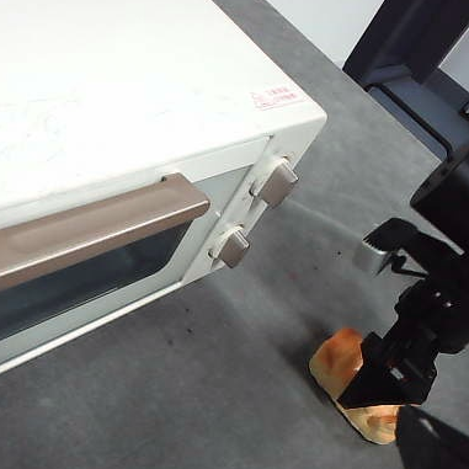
Operator: If the handle slid straight away from the gripper, which way would it move across this image, left or right? Format: JSON
Robot: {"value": "left"}
Operator: If you cut the picture in two and binned the half with the handle, which half, right or left, did you bin? Format: JSON
Robot: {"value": "left"}
